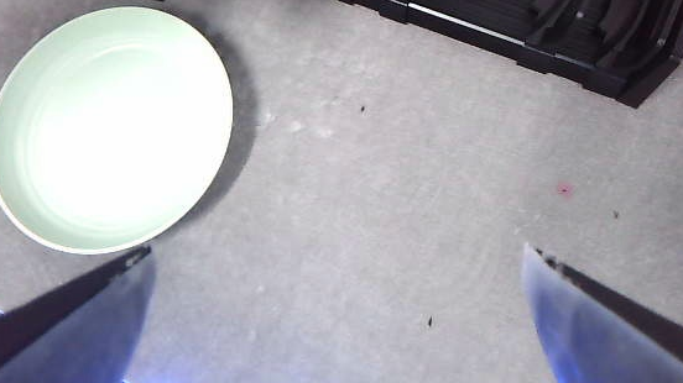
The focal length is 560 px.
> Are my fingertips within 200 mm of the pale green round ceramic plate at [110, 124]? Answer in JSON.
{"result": false}
